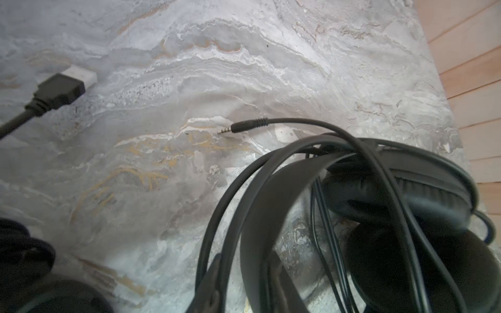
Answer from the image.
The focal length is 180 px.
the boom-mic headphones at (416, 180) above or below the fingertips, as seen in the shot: Above.
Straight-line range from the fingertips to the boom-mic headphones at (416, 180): 0.122 m.
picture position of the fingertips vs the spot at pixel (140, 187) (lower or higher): Lower.
